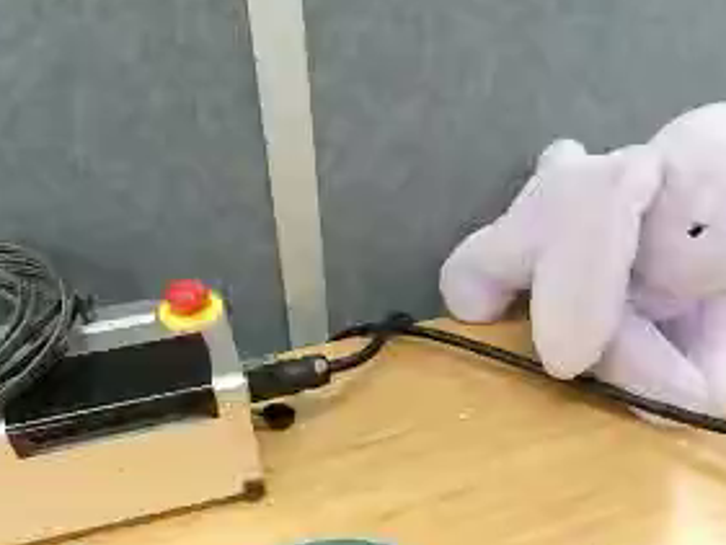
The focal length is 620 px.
**Question:** The spot at <192, 453> is how far from the camera?
**Answer:** Estimated at 36.0 cm.

**Question:** Checking: how far is the spot at <706, 373> from my camera right now?
**Answer:** The camera is 45.0 cm from the spot at <706, 373>.

**Question:** In three-dimensional space, how far apart are the spot at <706, 373> and the spot at <285, 107>?
**Answer:** Best guess: 37.1 cm.

**Question:** Along the viewing direction, how far away is the spot at <595, 517>?
**Answer:** It's roughly 37.3 cm from the lens.

**Question:** how far past the spot at <19, 481> is the spot at <404, 342>, depth-wise
**Answer:** The spot at <404, 342> is 23.3 cm farther back.

**Question:** If you stretched a string from the spot at <404, 342> straight to the spot at <567, 192>, how long would it be?
**Answer:** 18.8 cm or so.

**Question:** In this picture, how far from the camera is the spot at <285, 107>?
**Answer:** It's roughly 51.2 cm from the lens.

